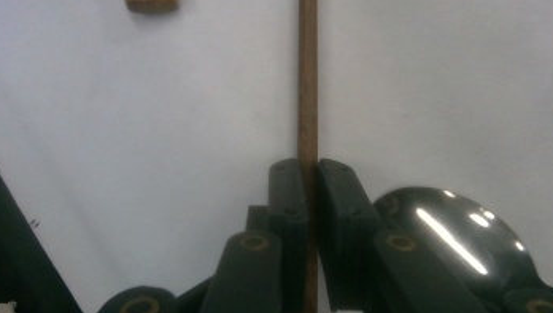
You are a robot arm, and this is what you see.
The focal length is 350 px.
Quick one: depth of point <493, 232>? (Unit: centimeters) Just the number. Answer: 10.9
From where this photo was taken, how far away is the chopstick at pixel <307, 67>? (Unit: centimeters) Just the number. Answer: 11.2
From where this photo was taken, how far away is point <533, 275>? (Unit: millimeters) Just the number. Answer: 107
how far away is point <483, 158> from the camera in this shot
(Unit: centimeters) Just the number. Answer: 11.0
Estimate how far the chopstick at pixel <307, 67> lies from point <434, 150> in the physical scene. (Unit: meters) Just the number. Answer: 0.049
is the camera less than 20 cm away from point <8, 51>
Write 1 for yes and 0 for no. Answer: 1
